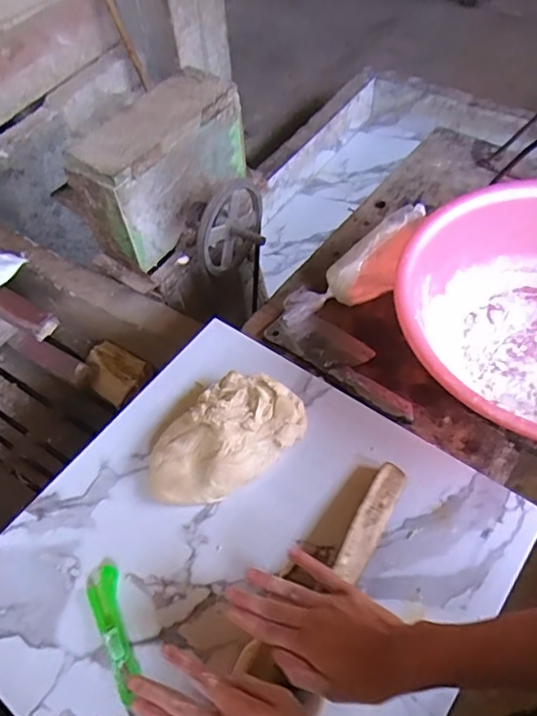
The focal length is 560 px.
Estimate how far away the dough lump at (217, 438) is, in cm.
67.9
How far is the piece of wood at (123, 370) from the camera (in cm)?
122.0
